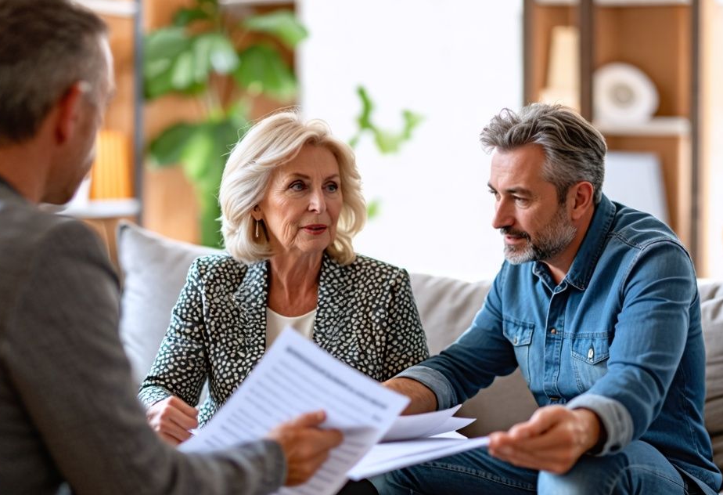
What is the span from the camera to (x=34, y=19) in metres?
1.19

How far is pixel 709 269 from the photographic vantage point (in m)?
4.10

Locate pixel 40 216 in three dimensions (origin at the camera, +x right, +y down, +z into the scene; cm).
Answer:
(-35, -3, 114)

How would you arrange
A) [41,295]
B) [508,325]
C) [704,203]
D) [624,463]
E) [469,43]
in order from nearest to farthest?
[41,295], [624,463], [508,325], [704,203], [469,43]

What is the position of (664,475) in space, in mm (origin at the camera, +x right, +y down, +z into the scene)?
(481, 361, 1701)

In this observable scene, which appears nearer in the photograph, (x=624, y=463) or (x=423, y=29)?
(x=624, y=463)

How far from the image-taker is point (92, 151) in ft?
4.28

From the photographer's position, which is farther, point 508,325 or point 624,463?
point 508,325

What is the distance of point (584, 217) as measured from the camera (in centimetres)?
188

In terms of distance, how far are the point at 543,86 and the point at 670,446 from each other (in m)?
2.64

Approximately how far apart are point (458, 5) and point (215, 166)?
4.32 ft

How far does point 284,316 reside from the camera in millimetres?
2187

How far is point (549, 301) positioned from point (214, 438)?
0.79 meters

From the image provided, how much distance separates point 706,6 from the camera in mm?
4151

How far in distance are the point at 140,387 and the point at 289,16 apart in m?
2.72

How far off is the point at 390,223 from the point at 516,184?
10.0 ft

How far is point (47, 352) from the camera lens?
3.61ft

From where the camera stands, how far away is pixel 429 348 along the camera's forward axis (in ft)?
7.84

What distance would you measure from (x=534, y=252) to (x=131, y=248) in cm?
117

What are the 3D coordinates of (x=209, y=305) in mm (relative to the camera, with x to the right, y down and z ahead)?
(-308, 117, 2153)

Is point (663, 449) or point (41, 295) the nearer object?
point (41, 295)

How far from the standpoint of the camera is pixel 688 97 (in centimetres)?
419

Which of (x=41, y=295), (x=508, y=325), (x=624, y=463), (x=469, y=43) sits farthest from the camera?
(x=469, y=43)
